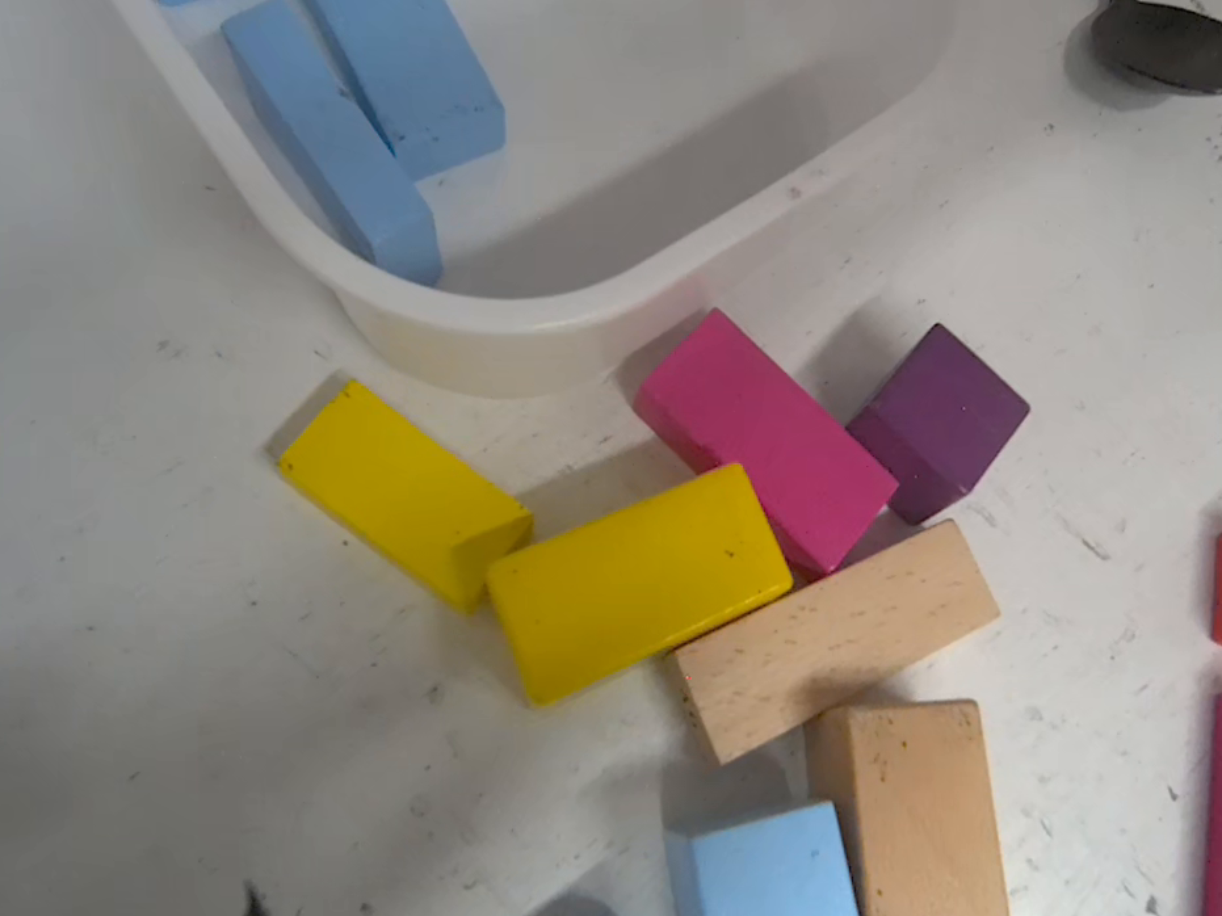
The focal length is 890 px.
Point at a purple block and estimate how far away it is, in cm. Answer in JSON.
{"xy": [943, 414], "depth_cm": 20.2}
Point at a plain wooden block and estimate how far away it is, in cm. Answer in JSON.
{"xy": [899, 764], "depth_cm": 17.6}
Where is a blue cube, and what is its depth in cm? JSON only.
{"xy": [767, 911], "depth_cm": 16.4}
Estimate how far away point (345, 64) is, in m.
0.216
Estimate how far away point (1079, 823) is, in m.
0.211
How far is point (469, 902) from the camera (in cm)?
18.2
